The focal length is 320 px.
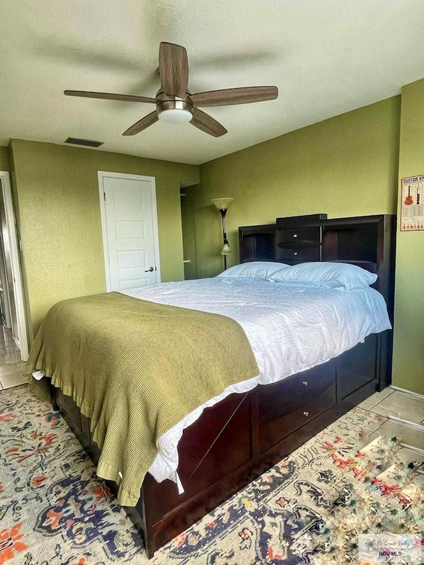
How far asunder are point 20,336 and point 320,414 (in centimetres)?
351

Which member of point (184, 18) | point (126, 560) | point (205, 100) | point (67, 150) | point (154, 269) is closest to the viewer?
point (126, 560)

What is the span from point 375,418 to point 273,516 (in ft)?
4.12

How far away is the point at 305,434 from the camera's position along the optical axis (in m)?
2.14

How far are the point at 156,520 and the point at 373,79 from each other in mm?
3137

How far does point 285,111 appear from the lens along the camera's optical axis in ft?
9.78

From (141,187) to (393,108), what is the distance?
118 inches

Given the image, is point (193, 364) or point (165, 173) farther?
point (165, 173)

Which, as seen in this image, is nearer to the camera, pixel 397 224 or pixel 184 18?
pixel 184 18

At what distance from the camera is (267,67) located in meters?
2.21

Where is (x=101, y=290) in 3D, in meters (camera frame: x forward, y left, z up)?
(4.09, 1.41, -0.10)

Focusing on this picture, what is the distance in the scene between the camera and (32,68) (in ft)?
6.82

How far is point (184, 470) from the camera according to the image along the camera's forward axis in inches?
59.1

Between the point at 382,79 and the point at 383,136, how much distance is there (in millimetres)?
515

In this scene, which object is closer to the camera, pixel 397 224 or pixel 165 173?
pixel 397 224

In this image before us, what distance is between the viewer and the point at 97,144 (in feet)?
12.1

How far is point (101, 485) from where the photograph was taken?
1824 millimetres

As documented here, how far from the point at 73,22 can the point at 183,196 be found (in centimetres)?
378

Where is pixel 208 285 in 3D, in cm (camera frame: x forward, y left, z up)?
(326, 4, -3)

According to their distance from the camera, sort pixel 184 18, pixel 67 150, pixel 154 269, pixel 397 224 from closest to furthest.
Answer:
1. pixel 184 18
2. pixel 397 224
3. pixel 67 150
4. pixel 154 269

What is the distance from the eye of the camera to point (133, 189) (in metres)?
4.29

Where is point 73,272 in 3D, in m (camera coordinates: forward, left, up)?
(3.85, 1.66, 0.12)

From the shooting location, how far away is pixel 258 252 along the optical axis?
412 centimetres
